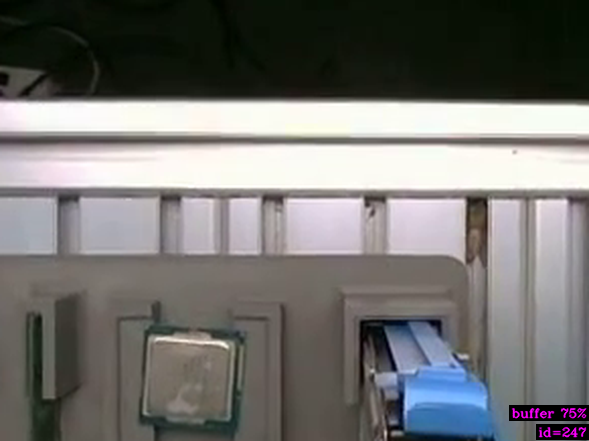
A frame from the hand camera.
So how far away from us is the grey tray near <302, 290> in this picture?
0.304 m
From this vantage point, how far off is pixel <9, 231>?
0.322 m
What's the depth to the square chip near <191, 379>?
0.296 m
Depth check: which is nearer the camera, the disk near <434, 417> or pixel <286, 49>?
The disk near <434, 417>
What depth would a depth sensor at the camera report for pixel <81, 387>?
0.311 m
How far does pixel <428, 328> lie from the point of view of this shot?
0.257 m
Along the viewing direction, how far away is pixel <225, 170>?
0.315 m
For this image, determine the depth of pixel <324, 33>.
1.138 m
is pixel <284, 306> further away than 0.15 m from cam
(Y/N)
Y
